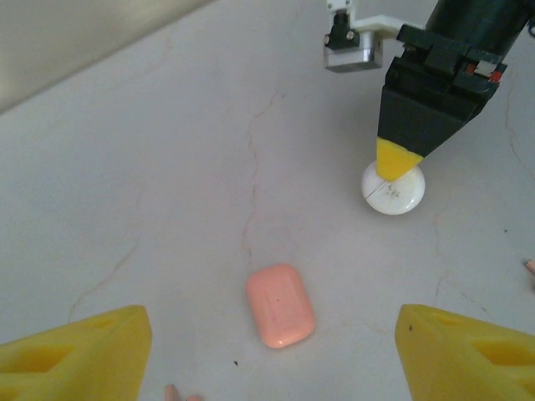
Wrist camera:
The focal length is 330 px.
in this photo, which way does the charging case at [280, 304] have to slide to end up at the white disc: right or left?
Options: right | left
right
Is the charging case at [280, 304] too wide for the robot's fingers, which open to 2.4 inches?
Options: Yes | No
No
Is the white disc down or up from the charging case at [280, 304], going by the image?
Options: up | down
up
